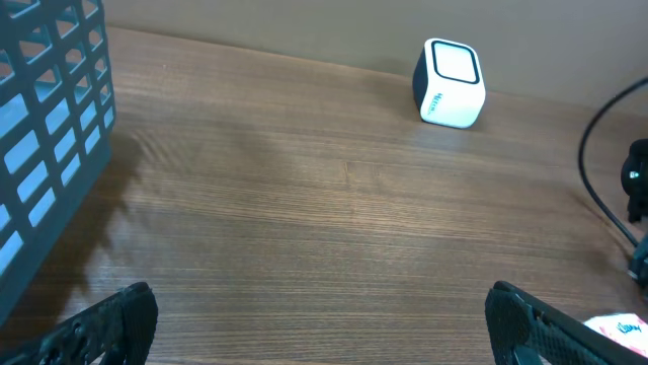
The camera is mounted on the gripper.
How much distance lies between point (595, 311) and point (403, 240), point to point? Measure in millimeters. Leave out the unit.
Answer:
184
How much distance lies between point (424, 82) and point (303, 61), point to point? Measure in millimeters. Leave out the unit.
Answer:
211
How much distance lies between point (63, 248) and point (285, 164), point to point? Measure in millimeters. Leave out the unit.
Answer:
204
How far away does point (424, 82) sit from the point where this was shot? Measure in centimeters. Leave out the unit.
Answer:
48.7
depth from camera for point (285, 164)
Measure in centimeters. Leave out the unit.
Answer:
36.0
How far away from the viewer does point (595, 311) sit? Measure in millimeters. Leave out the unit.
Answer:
296
